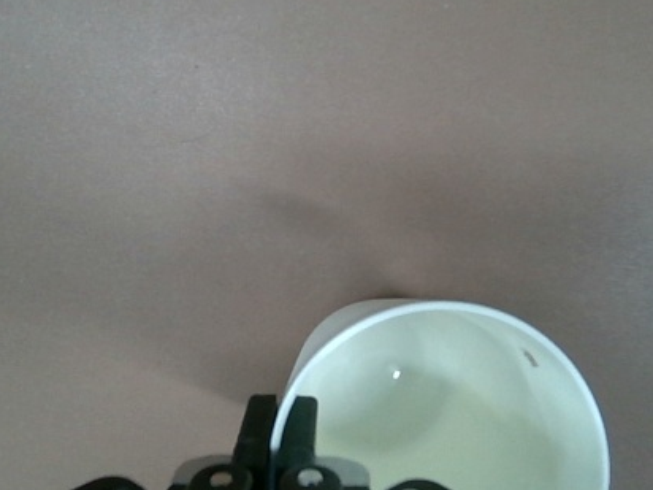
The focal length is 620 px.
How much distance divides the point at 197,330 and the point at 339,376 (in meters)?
0.054

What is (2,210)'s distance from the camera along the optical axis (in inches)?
8.65

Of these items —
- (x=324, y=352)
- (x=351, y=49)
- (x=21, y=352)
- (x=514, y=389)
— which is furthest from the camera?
(x=21, y=352)

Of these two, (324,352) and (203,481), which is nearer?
(203,481)

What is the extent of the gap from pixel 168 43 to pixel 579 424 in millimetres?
172

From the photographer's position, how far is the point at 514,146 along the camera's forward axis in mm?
206

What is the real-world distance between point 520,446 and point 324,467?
0.245 feet

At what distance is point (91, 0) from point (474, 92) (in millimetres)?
135

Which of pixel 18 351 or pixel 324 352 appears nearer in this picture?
pixel 324 352

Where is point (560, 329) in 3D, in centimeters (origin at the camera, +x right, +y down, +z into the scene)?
(8.1, 2.9, 21.5)

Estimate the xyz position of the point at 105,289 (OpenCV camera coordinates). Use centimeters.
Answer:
(-8.0, 1.6, 22.2)

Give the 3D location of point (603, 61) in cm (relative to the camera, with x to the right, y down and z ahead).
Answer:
(9.1, -6.1, 20.0)

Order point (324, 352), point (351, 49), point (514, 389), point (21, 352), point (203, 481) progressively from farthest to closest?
point (21, 352)
point (351, 49)
point (514, 389)
point (324, 352)
point (203, 481)

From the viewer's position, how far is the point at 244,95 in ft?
0.685

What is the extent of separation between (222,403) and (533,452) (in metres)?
0.109

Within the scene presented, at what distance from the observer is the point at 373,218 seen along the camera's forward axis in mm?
213

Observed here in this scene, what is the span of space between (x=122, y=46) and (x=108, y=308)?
0.093 metres

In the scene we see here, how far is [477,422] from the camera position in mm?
194

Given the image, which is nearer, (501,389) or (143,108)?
(501,389)

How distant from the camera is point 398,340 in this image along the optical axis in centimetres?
21.4

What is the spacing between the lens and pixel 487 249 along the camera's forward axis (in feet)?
0.696

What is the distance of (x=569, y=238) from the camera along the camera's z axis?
0.210 metres

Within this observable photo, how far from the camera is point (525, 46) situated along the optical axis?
0.660ft
